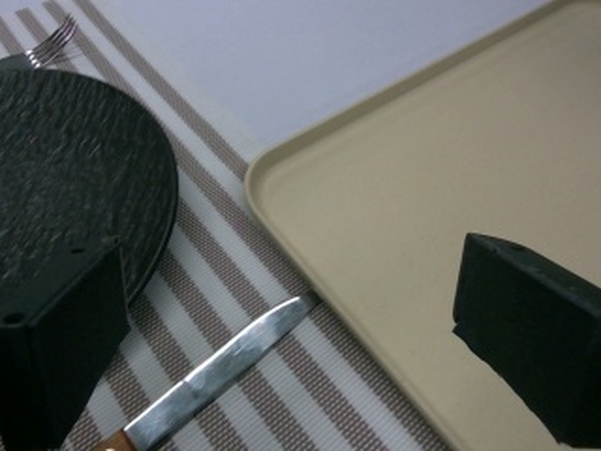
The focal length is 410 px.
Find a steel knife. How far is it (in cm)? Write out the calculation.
Location: (224, 369)
Edge pixels: (197, 367), (219, 395)
Size in the image = √((219 − 197)² + (395 − 367)²) = 36 px
Physical size ≈ 1.6 cm
Depth = focal length × physical size / size in the image = 410 × 1.6 / 36 = 18.2 cm
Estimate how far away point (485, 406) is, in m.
0.176
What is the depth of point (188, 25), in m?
0.337
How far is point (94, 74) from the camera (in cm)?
29.9
